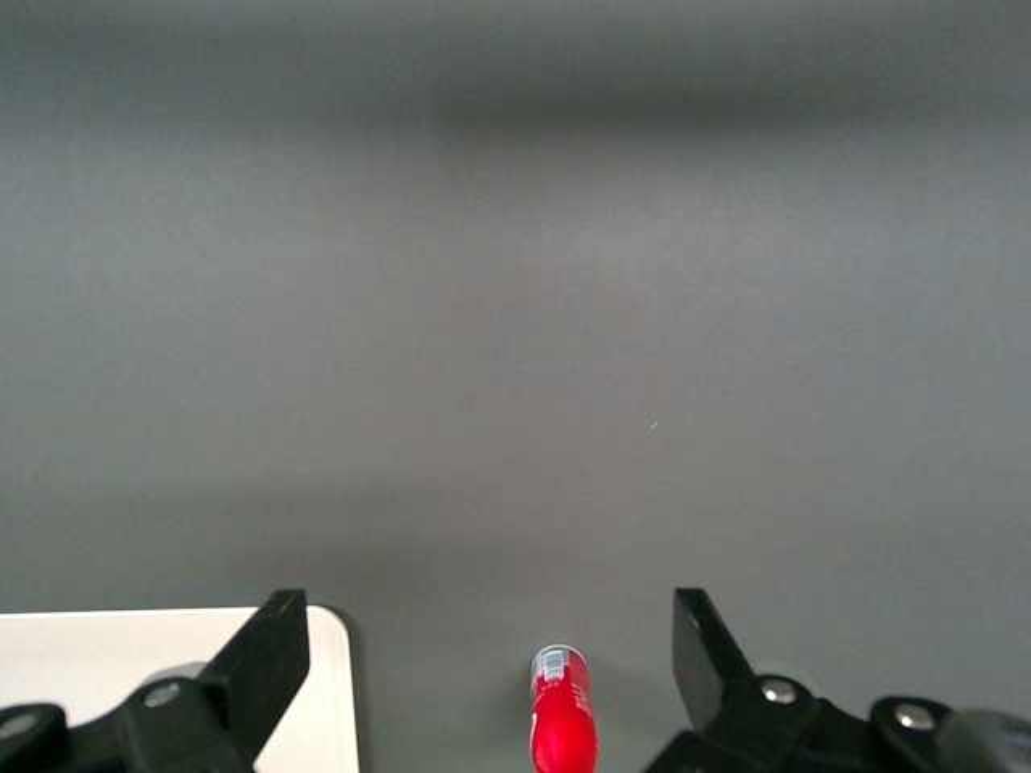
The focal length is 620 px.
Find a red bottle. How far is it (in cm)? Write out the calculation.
Pixel: (564, 736)
Edge pixels: (534, 709), (590, 709)
Size in pixels = 590 − 534 = 56 px
True size ≈ 4.5 cm
Depth = focal length × true size ÷ size in pixels = 620 × 4.5 ÷ 56 = 49.8 cm
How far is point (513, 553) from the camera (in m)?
0.568
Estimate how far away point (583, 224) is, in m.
0.539
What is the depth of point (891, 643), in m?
0.576
